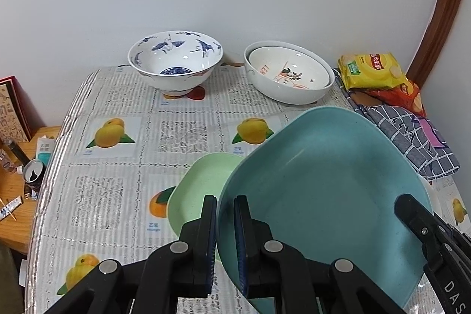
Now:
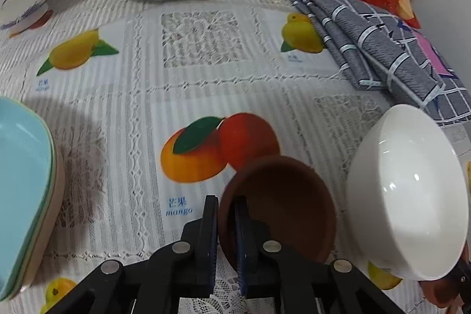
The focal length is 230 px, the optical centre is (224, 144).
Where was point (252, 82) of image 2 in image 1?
hidden
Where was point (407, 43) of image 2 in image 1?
[416, 131]
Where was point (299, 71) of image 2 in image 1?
hidden
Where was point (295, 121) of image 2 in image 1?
hidden
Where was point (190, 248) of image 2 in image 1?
on the gripper
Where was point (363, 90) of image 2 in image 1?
hidden
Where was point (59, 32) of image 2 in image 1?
[226, 111]
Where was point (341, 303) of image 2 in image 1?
on the gripper
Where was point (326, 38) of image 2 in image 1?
hidden
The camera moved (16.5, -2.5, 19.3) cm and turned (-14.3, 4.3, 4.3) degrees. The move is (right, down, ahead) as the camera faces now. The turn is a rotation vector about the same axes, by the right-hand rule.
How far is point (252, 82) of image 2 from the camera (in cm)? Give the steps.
Same point in image 1: hidden, so can't triangulate
Estimated depth ≈ 18.8 cm
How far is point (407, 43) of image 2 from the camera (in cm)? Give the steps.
Same point in image 1: (416, 131)
Lens distortion: too large to triangulate
Estimated depth ≈ 22.1 cm
